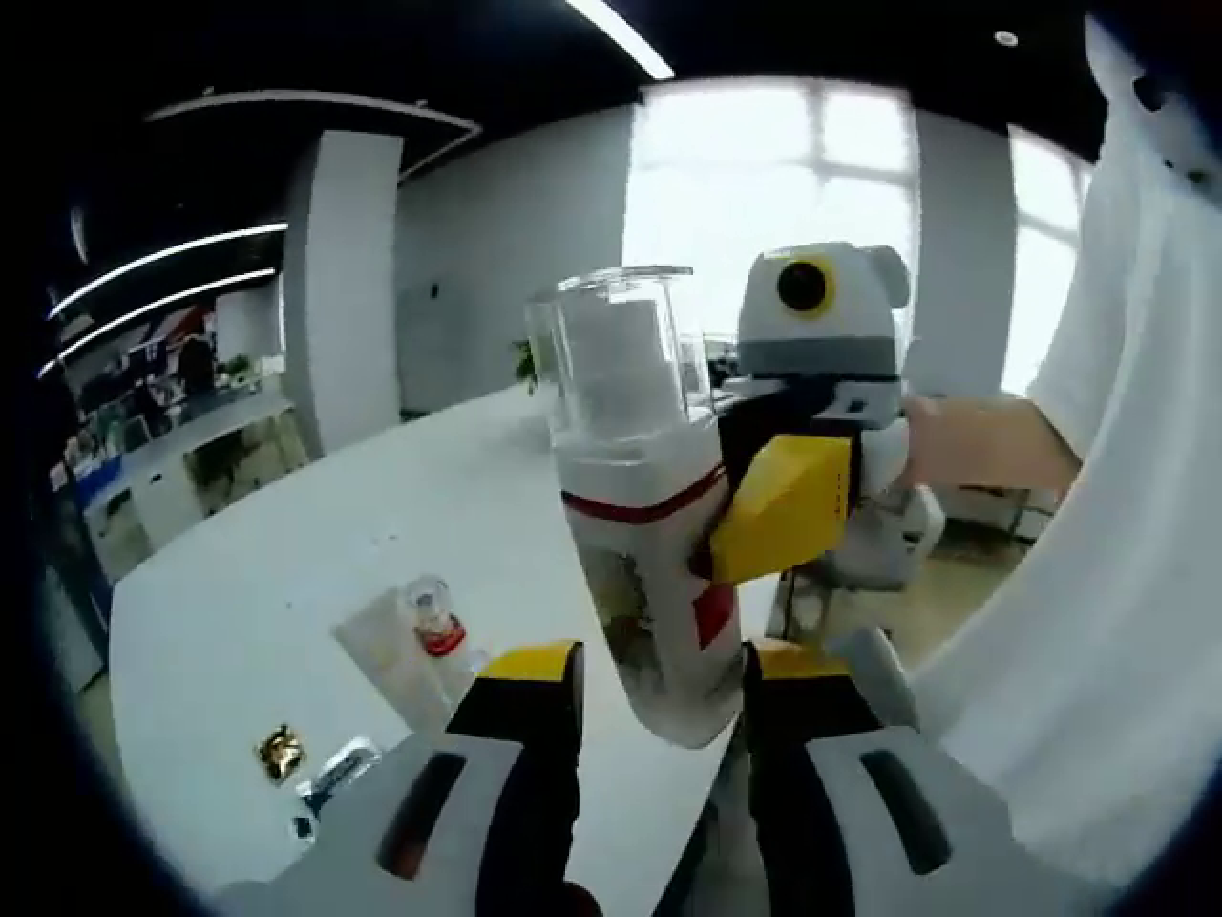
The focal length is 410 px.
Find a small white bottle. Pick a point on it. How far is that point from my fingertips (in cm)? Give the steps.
Where the fingertips would meet: at (642, 627), depth ≈ 12.4 cm
Small white bottle: at (625, 383), depth ≈ 6.2 cm
Forward = object depth − fingertip depth = 6.2 − 12.4 = -6.2 cm
Right of the fingertips ≈ -0.1 cm
Down from the fingertips ≈ -6.4 cm
Distance = √(forward² + right² + down²) = √((-6.2)² + (-0.1)² + (-6.4)²) = 8.9 cm
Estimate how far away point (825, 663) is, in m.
0.09
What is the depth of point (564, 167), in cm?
206.8
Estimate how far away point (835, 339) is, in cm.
15.4
